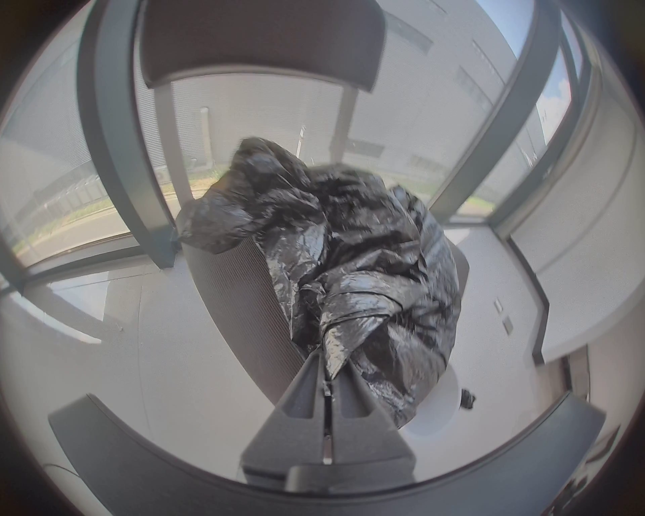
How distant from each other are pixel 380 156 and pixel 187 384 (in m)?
1.08

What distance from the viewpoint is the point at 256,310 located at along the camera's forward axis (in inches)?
5.75

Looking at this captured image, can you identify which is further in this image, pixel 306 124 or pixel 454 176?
pixel 454 176

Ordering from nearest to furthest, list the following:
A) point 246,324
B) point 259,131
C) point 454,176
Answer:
point 246,324 < point 259,131 < point 454,176

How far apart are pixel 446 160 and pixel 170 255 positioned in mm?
1373

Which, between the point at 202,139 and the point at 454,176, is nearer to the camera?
the point at 202,139

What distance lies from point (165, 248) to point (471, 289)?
1.56 meters

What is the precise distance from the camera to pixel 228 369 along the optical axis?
427 mm

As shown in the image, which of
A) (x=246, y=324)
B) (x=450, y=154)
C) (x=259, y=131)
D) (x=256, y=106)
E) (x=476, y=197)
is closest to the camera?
(x=246, y=324)

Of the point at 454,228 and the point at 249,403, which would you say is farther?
the point at 454,228

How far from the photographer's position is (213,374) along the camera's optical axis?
0.40 meters

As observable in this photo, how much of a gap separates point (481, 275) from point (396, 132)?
1171mm

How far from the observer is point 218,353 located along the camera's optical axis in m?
0.44

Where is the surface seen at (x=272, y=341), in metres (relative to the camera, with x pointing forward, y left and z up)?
(0.154, 0.047, -0.080)

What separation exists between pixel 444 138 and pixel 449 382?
1.00 metres

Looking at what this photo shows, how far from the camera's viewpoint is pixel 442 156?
724mm

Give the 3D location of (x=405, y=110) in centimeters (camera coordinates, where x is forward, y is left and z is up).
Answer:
(49.6, -31.8, 56.2)

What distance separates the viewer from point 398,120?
1.732 feet

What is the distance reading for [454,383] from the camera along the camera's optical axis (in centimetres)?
33.0

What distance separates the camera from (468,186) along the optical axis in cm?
76.8

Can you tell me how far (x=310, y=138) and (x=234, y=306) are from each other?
0.58 meters

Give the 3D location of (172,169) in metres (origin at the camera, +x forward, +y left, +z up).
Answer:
(0.169, 0.198, 0.117)

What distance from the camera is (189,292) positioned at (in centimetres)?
51.9
